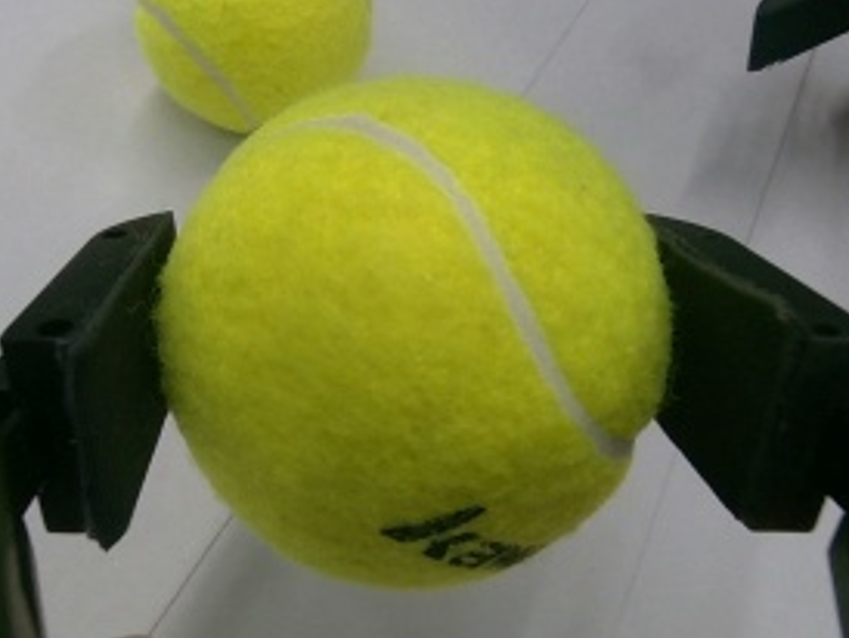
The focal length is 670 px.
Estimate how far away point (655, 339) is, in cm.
8.3
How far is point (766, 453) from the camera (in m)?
0.080
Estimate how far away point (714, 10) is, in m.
0.291
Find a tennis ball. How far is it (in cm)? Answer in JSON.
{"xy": [410, 314], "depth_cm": 7.2}
